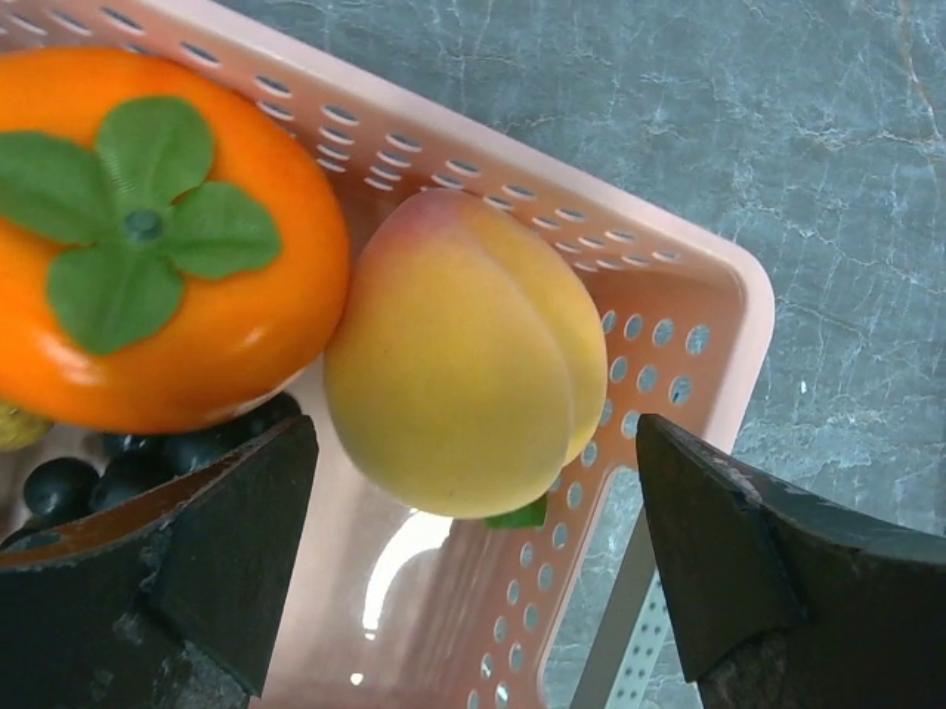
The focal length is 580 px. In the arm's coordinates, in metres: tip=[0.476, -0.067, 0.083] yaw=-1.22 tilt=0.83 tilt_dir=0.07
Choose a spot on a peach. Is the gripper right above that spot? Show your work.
Peach: at (467, 362)
Where the gripper would land: (472, 427)
Error right in the image ≈ -0.006 m
Error up in the image ≈ 0.019 m
Image right, in the arm's axes = (cos(yaw), sin(yaw)) = (cos(-1.22), sin(-1.22)) = (0.344, -0.939)
Image up, in the arm's axes = (-sin(yaw), cos(yaw)) = (0.939, 0.344)
Move = error right × image right + error up × image up = -0.006 × (0.344, -0.939) + 0.019 × (0.939, 0.344) = (0.016, 0.012) m
Goal = tip + move = (0.476, -0.067) + (0.016, 0.012) = (0.492, -0.055) m
Length of the move = √(0.016² + 0.012²) = 0.02000 m
Lined up (within 0.02 m)? 0.02000 ≥ 0.02, so no
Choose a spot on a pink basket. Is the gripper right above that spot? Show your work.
Pink basket: at (419, 612)
Where the gripper would land: (472, 427)
Error right in the image ≈ -0.003 m
Error up in the image ≈ -0.085 m
Image right, in the arm's axes = (cos(yaw), sin(yaw)) = (cos(-1.22), sin(-1.22)) = (0.344, -0.939)
Image up, in the arm's axes = (-sin(yaw), cos(yaw)) = (0.939, 0.344)
Move = error right × image right + error up × image up = -0.003 × (0.344, -0.939) + (-0.085) × (0.939, 0.344) = (-0.081, -0.026) m
Goal = tip + move = (0.476, -0.067) + (-0.081, -0.026) = (0.395, -0.093) m
Length of the move = √((-0.081)² + (-0.026)²) = 0.085 m
Lined up (within 0.02 m)? 0.085 ≥ 0.02, so no
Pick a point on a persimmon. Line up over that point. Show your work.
Persimmon: at (175, 287)
Where the gripper would land: (472, 427)
Error right in the image ≈ -0.064 m
Error up in the image ≈ 0.036 m
Image right, in the arm's axes = (cos(yaw), sin(yaw)) = (cos(-1.22), sin(-1.22)) = (0.344, -0.939)
Image up, in the arm's axes = (-sin(yaw), cos(yaw)) = (0.939, 0.344)
Move = error right × image right + error up × image up = -0.064 × (0.344, -0.939) + 0.036 × (0.939, 0.344) = (0.012, 0.072) m
Goal = tip + move = (0.476, -0.067) + (0.012, 0.072) = (0.488, 0.005) m
Length of the move = √(0.012² + 0.072²) = 0.073 m
Lined up to begin with (within 0.02 m)? 0.073 ≥ 0.02, so no
